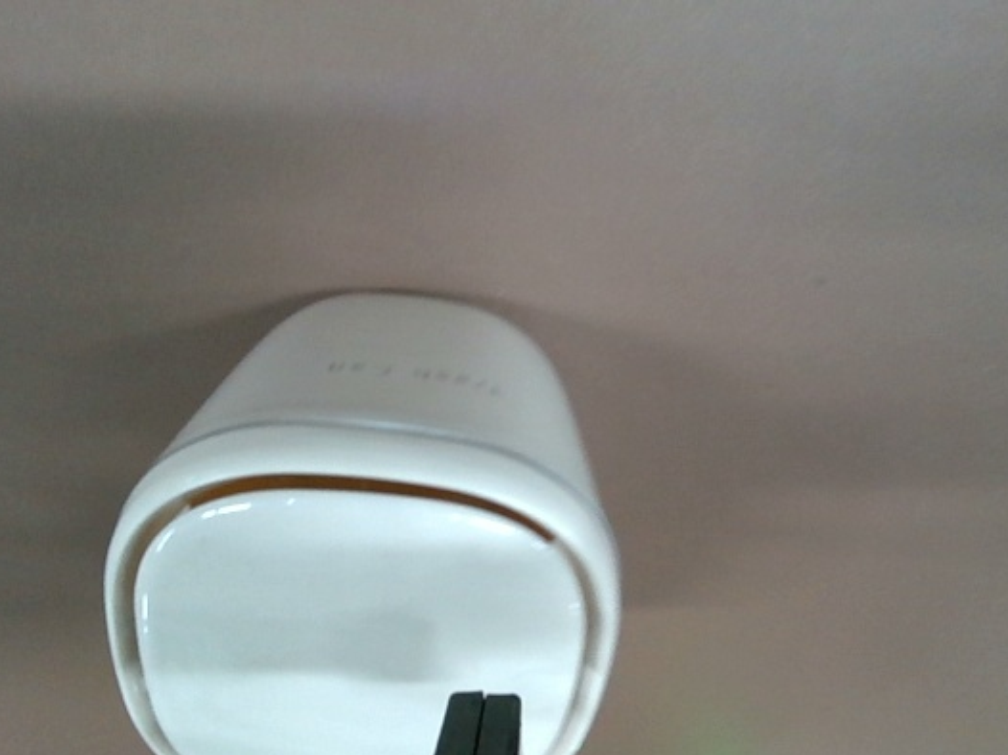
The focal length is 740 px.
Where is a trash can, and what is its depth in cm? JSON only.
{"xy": [366, 577], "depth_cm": 18.0}
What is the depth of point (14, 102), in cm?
24.1
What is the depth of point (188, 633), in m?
0.188
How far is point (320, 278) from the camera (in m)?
0.276
